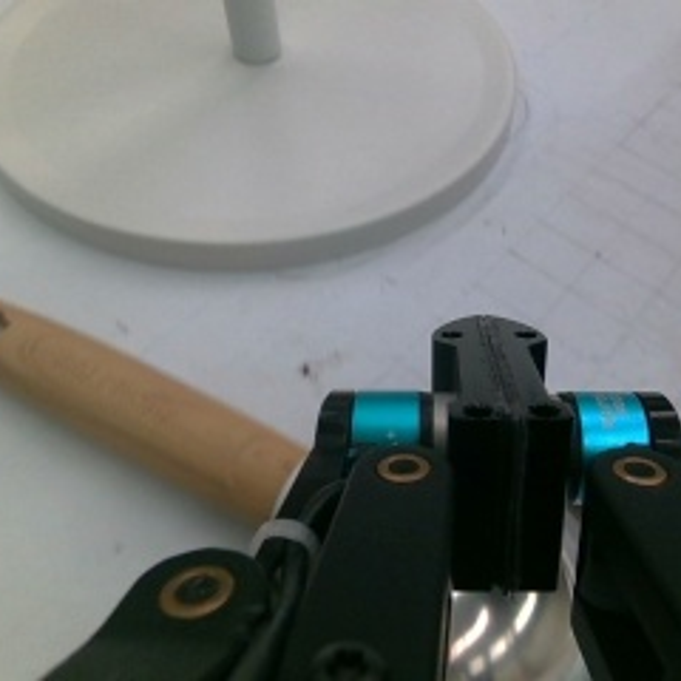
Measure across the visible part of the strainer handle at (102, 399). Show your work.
Real size: about 2.1 cm
Edges: (85, 433), (126, 355)
Size in the image = sqrt((126 - 85)^2 + (433 - 355)^2) = 88 px
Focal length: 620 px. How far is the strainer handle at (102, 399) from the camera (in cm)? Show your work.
Depth = focal length * real size / size in the image = 620 * 2.1 / 88 = 14.8 cm
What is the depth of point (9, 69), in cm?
22.8
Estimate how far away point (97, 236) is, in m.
0.19
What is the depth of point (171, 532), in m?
0.15
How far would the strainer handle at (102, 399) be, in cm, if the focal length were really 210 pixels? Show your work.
Depth = focal length * real size / size in the image = 210 * 2.1 / 88 = 5.0 cm
